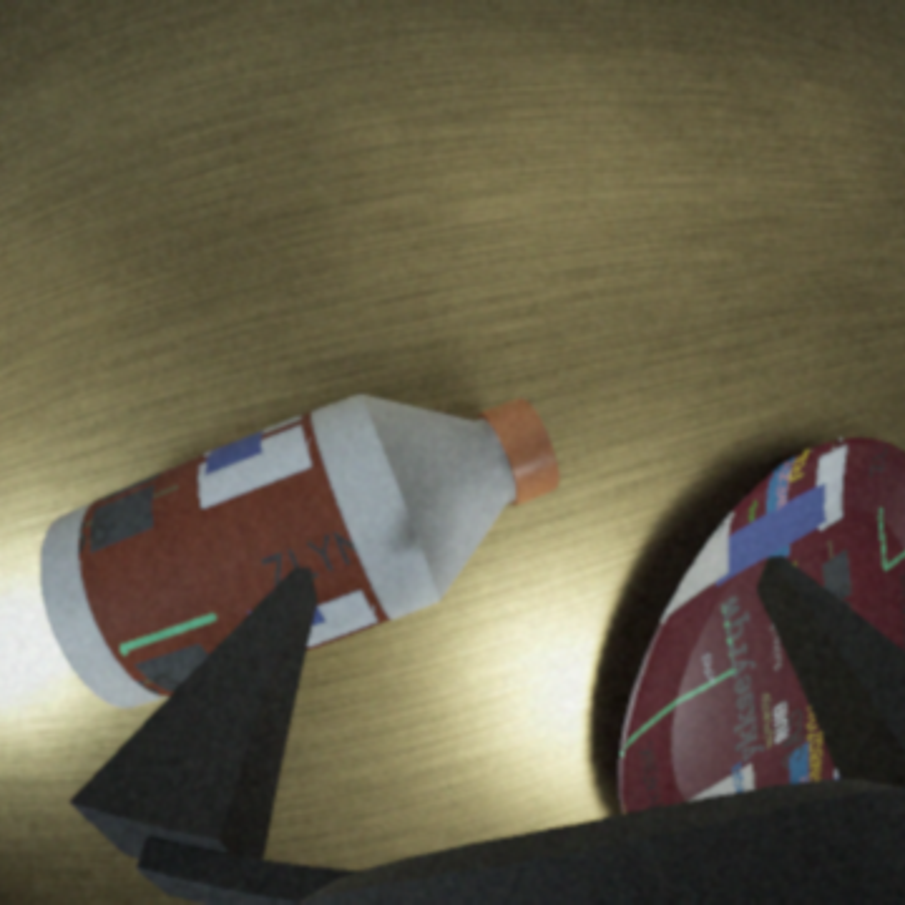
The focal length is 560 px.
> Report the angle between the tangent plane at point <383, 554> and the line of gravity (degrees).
76
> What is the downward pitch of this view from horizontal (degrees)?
81
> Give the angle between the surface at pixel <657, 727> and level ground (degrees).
18
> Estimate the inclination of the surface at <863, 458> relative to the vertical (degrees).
62
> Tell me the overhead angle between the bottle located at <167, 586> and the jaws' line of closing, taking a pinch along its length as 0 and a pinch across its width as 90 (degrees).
20
